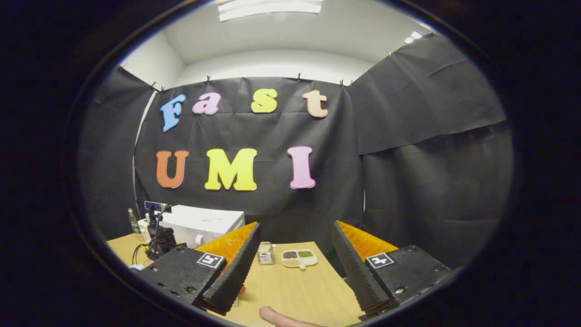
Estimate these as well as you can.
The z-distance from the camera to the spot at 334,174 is 927 mm.
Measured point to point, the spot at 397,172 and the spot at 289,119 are 789 mm apart.
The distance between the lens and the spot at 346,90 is 1051 mm.
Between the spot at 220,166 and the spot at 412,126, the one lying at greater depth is the spot at 220,166.
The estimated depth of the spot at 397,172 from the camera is 617 mm.
